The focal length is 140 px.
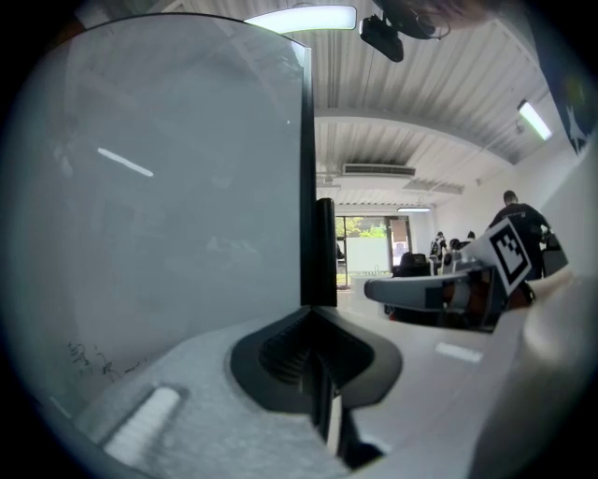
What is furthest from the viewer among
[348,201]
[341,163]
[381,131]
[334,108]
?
[348,201]

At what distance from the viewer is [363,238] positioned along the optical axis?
390.0 cm

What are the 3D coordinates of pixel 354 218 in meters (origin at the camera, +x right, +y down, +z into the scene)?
(1.538, -0.567, 3.995)

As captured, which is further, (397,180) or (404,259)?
(397,180)

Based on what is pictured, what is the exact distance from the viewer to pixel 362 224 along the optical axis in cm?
394.5

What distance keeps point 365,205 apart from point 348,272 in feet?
6.646

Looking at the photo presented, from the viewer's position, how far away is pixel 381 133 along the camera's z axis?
4.954ft

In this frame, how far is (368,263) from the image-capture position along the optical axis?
3790mm

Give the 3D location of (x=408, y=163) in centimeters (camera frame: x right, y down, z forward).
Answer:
(189.6, -133.0, 198.9)

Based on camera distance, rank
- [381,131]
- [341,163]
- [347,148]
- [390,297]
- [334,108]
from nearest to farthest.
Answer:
[390,297] < [334,108] < [381,131] < [347,148] < [341,163]

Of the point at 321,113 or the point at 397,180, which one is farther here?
the point at 397,180

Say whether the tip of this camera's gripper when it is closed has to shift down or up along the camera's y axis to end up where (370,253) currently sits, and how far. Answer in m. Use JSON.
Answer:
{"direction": "down", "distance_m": 0.392}

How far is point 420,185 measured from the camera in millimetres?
2533

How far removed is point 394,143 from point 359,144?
21.58 inches

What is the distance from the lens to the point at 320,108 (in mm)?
1265

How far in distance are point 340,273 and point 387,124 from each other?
354.6 centimetres

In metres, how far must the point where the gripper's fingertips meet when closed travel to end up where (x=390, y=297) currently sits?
0.073

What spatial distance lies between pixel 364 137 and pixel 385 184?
3.236ft

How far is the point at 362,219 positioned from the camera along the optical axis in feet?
12.992

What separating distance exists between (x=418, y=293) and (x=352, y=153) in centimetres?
245.5

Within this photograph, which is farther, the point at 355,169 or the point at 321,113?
the point at 355,169

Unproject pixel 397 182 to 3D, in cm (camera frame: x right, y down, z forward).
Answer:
(169.3, -97.7, 214.1)

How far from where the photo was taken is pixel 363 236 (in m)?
3.899

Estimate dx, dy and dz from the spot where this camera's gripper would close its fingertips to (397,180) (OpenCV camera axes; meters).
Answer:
(1.615, -1.038, 1.932)

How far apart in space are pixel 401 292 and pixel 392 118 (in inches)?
77.63

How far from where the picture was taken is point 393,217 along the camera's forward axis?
379.0 centimetres
